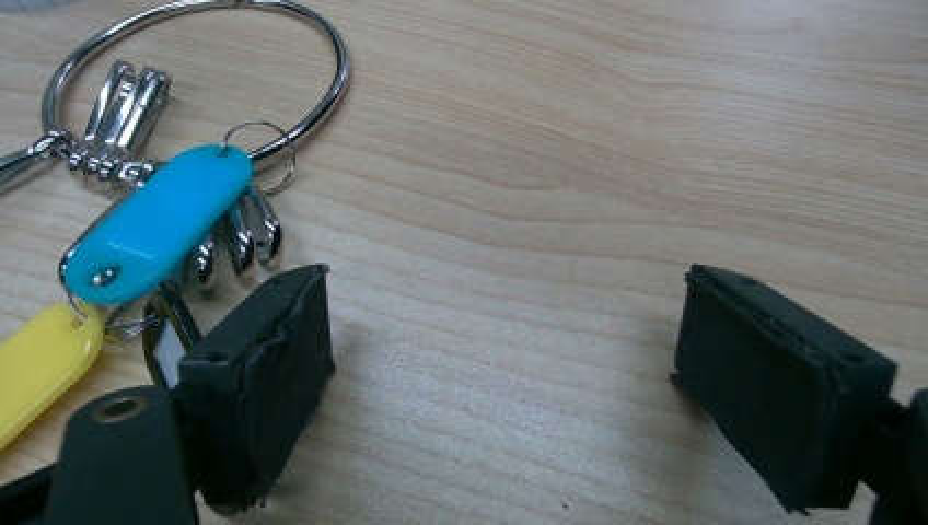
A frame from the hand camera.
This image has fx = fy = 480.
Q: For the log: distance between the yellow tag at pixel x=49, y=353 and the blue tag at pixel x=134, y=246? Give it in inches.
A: Roughly 1.2 inches
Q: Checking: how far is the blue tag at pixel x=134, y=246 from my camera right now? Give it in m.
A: Roughly 0.094 metres
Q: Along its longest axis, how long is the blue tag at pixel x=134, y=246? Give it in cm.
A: Roughly 4.5 centimetres
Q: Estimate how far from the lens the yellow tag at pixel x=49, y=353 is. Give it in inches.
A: Roughly 3.8 inches
